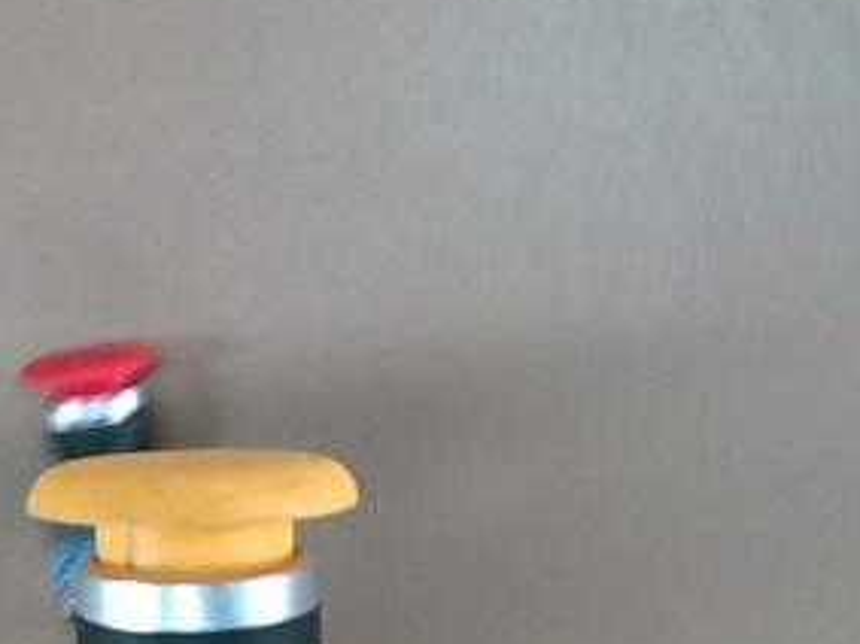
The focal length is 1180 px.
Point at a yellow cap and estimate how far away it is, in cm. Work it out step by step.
Pixel: (171, 511)
Edges: (34, 514), (329, 514)
Size in pixels = 329 - 34 = 295 px
Real size ~ 3.7 cm
Depth = focal length * real size / size in pixels = 1180 * 3.7 / 295 = 14.8 cm
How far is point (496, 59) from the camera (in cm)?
31.9
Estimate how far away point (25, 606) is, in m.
0.38
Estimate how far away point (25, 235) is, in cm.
34.9
